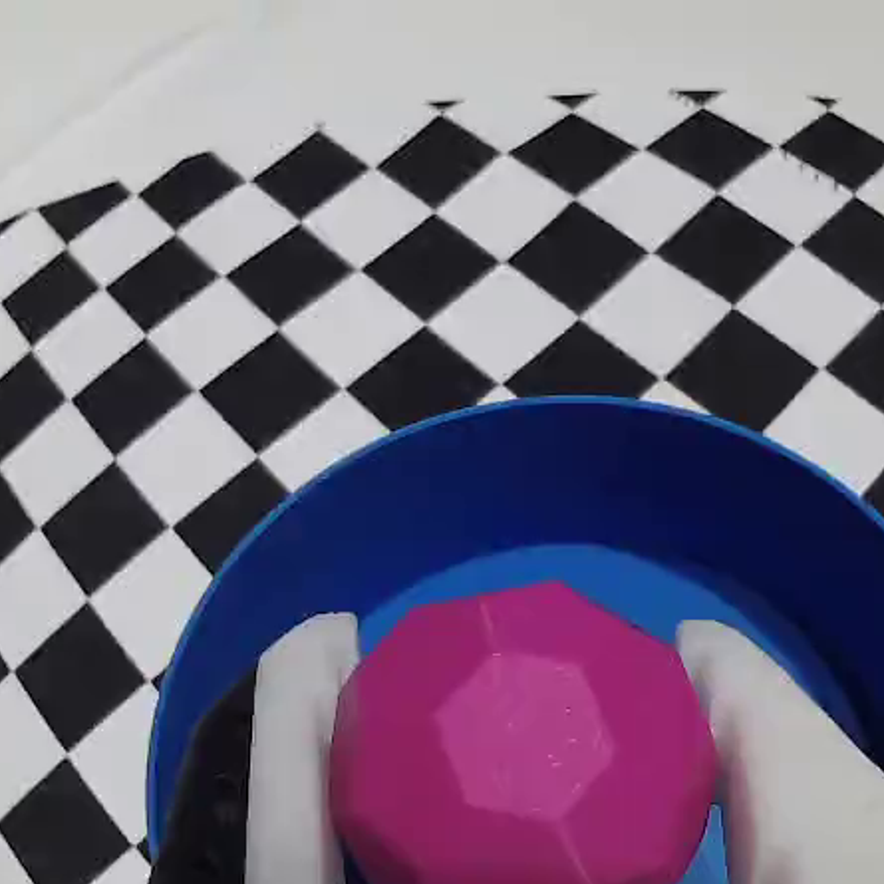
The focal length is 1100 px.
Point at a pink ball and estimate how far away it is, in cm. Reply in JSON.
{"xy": [525, 763], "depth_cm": 8.3}
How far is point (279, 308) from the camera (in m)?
0.202
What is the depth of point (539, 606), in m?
0.094
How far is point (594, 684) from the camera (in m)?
0.088
